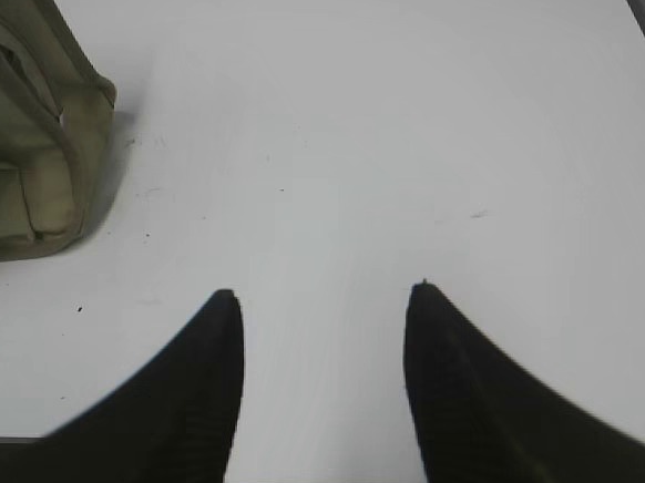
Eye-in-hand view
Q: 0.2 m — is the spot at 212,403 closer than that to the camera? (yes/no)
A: yes
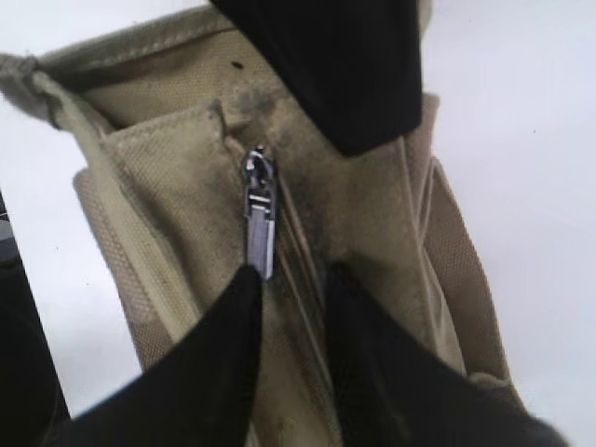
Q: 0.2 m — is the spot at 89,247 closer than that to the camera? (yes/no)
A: no
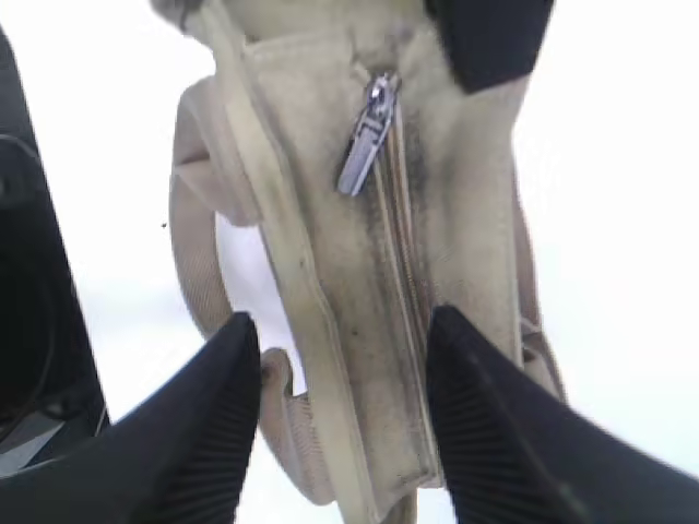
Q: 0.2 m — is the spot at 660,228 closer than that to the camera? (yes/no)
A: no
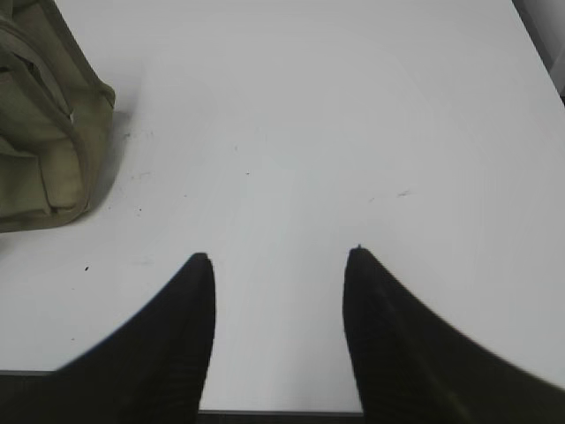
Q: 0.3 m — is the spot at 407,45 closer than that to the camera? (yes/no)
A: no
